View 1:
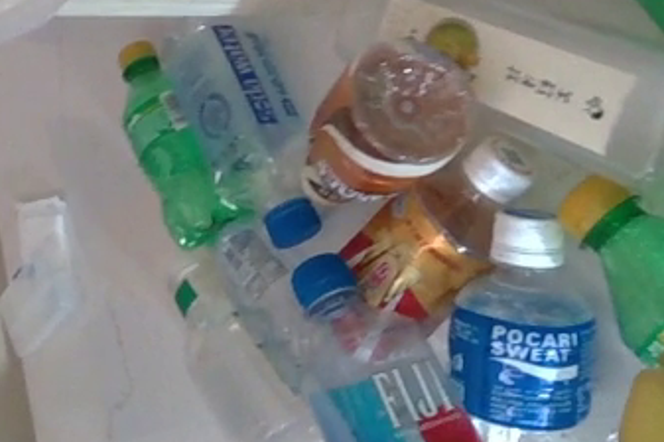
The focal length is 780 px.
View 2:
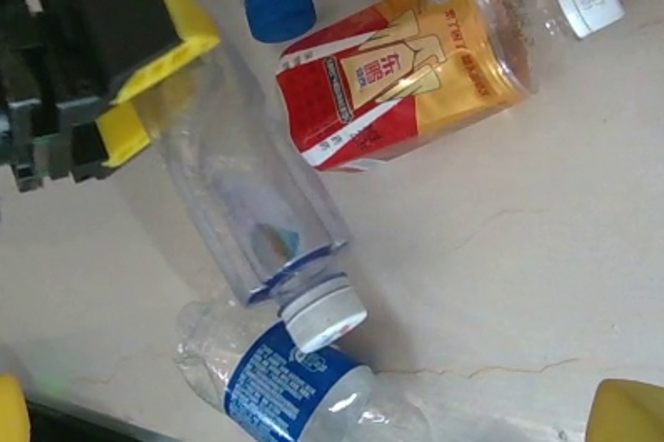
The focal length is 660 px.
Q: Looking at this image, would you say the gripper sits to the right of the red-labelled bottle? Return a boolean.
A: False
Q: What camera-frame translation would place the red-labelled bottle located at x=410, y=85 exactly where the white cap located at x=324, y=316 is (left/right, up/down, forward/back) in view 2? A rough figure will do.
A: 31mm to the left, 91mm down, 27mm forward
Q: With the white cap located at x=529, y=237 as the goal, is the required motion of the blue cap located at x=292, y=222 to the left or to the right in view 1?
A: Right
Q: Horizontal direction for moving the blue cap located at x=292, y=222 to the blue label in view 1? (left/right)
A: Right
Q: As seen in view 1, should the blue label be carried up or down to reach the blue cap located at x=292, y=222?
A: Up
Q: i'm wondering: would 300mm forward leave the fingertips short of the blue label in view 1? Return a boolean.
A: False
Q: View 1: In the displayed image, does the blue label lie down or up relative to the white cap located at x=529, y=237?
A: Down
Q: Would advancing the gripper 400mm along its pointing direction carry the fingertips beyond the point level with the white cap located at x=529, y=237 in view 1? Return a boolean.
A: True
